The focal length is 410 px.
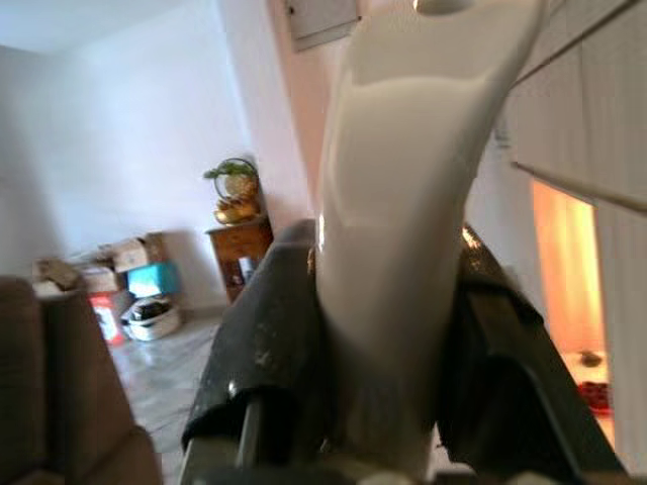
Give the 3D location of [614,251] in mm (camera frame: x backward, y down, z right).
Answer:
(-882, 33, 629)

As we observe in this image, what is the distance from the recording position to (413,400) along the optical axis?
64mm

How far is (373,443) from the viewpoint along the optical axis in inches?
2.65

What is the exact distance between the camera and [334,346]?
64 mm

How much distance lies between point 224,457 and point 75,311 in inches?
39.11

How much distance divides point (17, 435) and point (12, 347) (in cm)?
16.9

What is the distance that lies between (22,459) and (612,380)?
1.323 meters

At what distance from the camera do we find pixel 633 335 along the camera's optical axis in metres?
0.857

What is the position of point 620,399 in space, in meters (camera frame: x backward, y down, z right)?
(-0.990, 0.398, 0.719)

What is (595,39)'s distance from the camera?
834 millimetres

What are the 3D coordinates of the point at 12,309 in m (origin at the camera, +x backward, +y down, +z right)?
(-0.819, 0.149, -0.626)

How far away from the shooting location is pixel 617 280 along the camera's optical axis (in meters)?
0.892

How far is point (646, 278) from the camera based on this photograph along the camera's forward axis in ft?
2.545

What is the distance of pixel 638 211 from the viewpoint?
0.775 m

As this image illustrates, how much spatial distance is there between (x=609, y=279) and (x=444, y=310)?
1.085 metres

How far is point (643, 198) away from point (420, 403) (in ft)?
2.945

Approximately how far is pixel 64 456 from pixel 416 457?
3.396 ft

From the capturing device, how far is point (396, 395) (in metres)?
0.064
